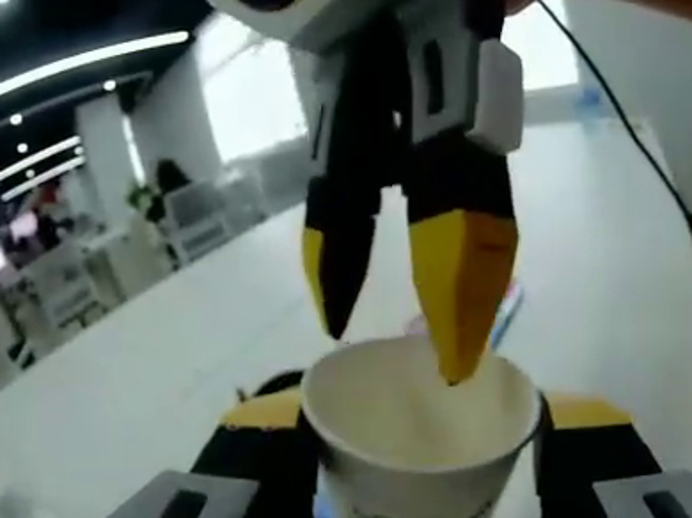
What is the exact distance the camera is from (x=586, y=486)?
5.7cm

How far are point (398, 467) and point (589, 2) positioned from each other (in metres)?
2.426

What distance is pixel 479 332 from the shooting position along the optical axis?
0.103 metres

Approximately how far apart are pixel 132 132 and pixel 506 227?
6724 mm

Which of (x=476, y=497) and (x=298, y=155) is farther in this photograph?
(x=298, y=155)

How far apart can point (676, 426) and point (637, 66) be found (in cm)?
220.4

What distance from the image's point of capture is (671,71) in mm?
1296

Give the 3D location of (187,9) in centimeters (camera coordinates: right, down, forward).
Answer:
(-205.9, -282.9, 347.6)

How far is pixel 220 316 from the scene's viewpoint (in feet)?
2.190

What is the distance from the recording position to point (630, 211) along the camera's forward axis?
0.524 m

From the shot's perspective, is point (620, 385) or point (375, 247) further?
point (375, 247)

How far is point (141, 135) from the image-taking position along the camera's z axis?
17.832 feet

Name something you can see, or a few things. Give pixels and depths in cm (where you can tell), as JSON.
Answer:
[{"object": "white paper cup", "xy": [419, 462]}, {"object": "white table", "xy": [158, 387], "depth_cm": 49.9}]

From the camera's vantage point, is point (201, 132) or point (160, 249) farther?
point (201, 132)

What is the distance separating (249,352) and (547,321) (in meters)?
0.399

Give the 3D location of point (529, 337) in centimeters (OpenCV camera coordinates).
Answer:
(19.2, 8.8, 36.2)

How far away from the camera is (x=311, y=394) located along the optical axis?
0.107 m

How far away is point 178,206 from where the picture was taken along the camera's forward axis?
8.315 feet
